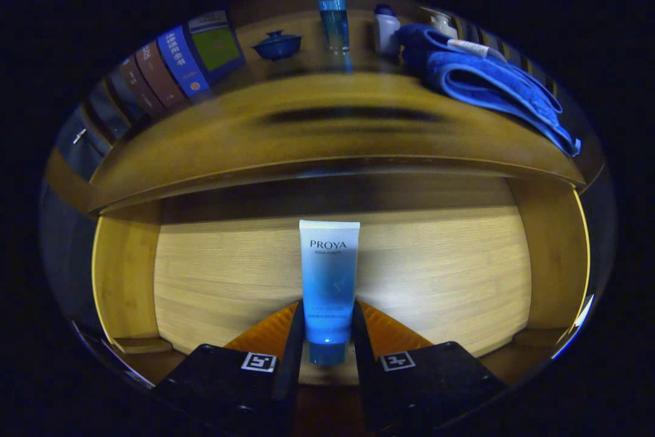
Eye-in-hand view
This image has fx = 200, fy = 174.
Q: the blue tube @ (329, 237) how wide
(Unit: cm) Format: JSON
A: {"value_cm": 3.3}
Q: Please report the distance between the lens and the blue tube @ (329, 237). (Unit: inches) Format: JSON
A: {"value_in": 4.6}
